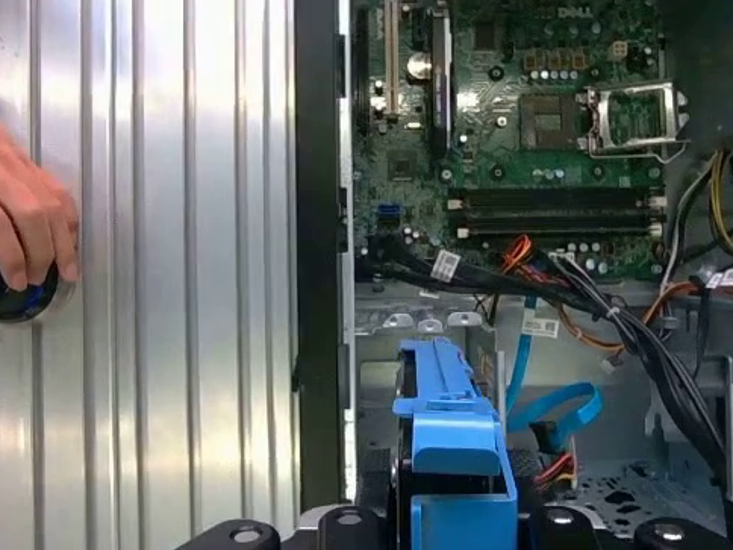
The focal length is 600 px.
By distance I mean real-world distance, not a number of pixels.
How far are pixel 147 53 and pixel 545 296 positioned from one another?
351 millimetres

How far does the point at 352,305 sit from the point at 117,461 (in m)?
0.29

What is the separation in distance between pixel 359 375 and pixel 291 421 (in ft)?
0.22

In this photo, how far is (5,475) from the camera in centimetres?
48.2

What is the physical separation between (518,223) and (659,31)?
18.8cm

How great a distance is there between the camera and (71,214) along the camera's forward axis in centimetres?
46.4

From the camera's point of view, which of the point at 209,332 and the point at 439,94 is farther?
the point at 209,332

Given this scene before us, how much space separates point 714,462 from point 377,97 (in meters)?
0.32

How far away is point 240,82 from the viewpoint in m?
0.47

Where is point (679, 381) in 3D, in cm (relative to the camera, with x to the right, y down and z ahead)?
(18.9, 6.4, 35.3)

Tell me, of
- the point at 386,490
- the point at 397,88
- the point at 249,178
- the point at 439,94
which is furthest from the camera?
the point at 249,178

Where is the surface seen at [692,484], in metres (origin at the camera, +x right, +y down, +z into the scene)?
(0.228, 0.146, 0.410)

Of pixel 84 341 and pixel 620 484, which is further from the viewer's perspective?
pixel 84 341

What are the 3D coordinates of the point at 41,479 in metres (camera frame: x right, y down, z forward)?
(-0.250, 0.158, 0.486)

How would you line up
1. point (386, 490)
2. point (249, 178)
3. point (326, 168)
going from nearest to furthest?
1. point (386, 490)
2. point (326, 168)
3. point (249, 178)

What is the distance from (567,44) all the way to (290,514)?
416mm

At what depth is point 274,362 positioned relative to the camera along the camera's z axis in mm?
474

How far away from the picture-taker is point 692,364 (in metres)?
0.39

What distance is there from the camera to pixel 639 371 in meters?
0.46

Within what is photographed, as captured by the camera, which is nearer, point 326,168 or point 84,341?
point 326,168

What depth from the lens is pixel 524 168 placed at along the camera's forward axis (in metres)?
0.44

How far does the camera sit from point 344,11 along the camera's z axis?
0.961 feet

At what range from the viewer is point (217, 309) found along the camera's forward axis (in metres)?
0.47
